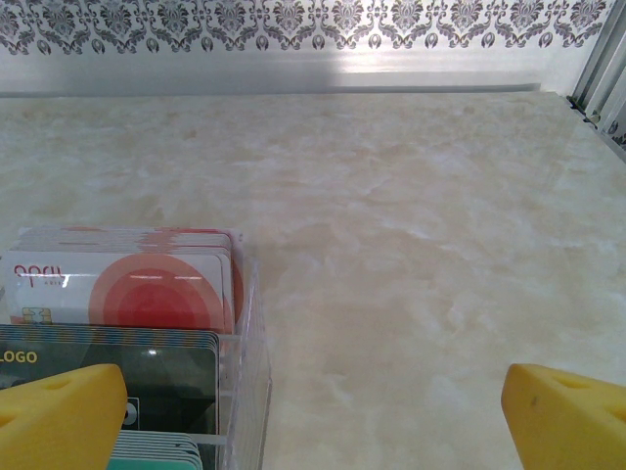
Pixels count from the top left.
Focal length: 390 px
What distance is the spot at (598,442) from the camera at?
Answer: approximately 6.5 centimeters
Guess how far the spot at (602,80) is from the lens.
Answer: approximately 40.1 centimeters
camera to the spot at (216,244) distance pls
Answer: approximately 14.5 centimeters
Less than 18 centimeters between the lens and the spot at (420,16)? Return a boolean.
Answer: false
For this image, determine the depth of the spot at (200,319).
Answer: approximately 14.3 centimeters
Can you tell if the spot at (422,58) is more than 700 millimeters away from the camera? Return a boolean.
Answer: false
